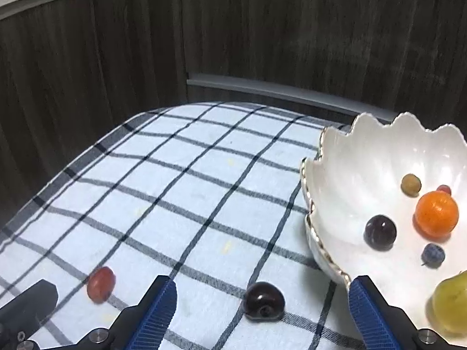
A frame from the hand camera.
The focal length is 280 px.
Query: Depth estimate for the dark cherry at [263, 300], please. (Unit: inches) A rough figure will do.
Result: ~7 in
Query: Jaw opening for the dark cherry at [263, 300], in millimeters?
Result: ~29 mm
